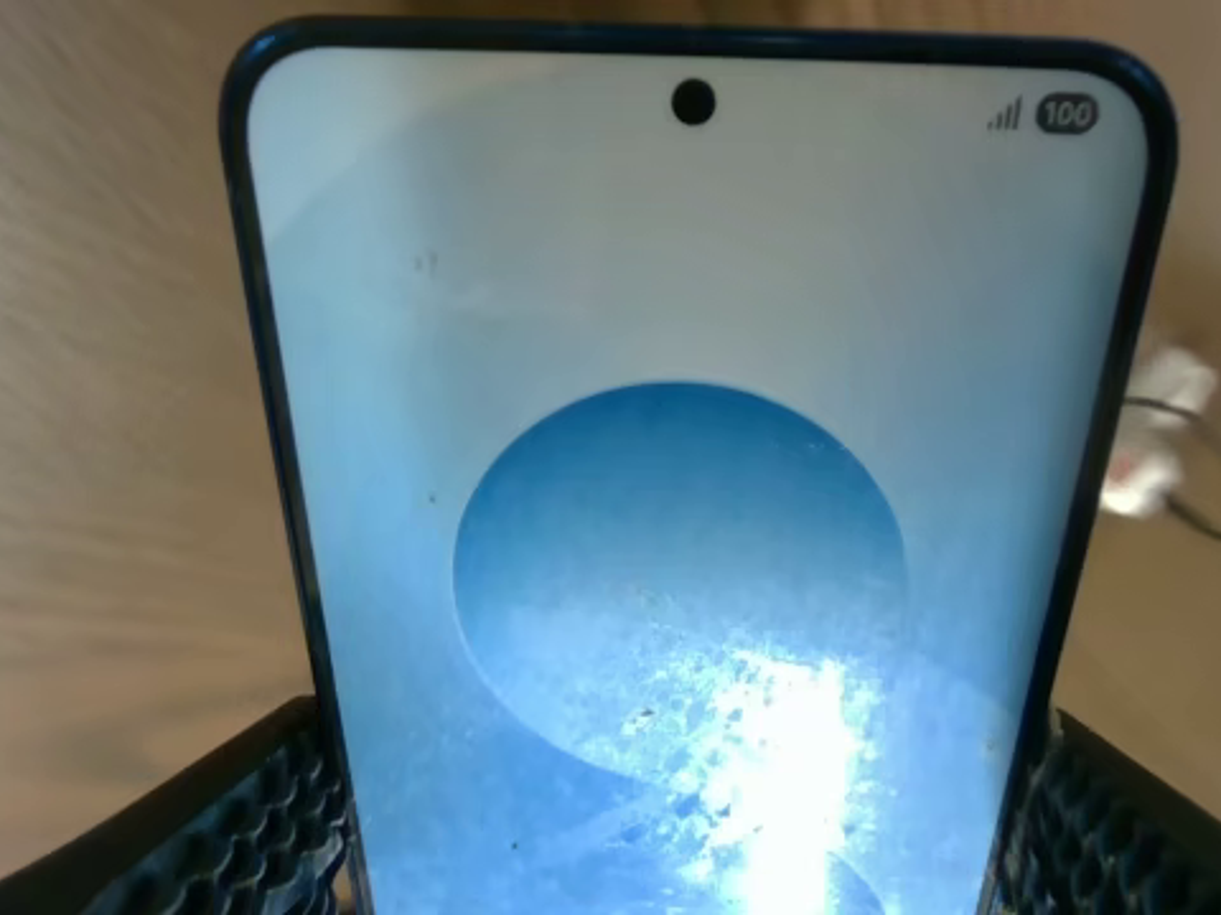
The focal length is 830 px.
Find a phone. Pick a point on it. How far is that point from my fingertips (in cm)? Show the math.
Where the fingertips would meet: at (680, 751), depth ≈ 9.5 cm
Phone: at (695, 283), depth ≈ 7.1 cm
Forward = object depth − fingertip depth = 7.1 − 9.5 = -2.4 cm
Right of the fingertips ≈ 0.2 cm
Down from the fingertips ≈ -4.9 cm
Total distance = √(forward² + right² + down²) = √((-2.4)² + 0.2² + (-4.9)²) = 5.5 cm
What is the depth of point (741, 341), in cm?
7.3
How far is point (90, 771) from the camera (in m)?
0.23
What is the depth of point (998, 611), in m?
0.08
